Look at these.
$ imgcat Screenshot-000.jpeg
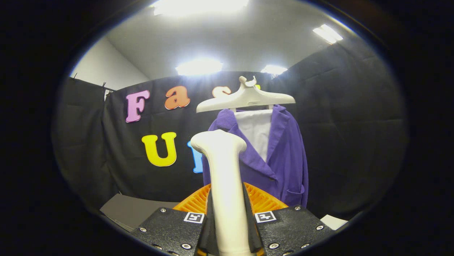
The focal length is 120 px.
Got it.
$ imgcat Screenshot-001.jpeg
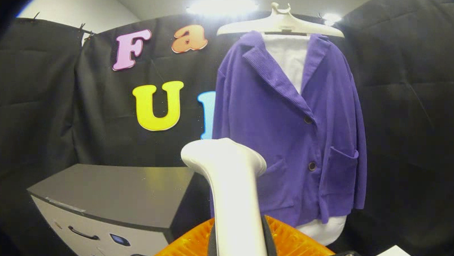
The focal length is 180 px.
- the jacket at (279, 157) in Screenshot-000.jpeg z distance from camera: 35.3 centimeters.
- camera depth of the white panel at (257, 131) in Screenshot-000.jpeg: 37.7 centimeters.
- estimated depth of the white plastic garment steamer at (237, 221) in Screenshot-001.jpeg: 10.8 centimeters.
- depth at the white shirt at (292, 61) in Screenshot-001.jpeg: 42.5 centimeters.
